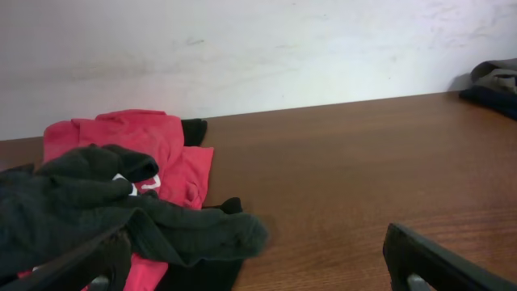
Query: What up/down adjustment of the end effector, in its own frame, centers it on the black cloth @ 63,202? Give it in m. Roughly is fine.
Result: down by 0.08 m
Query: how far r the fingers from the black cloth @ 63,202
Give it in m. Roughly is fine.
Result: ~0.23 m
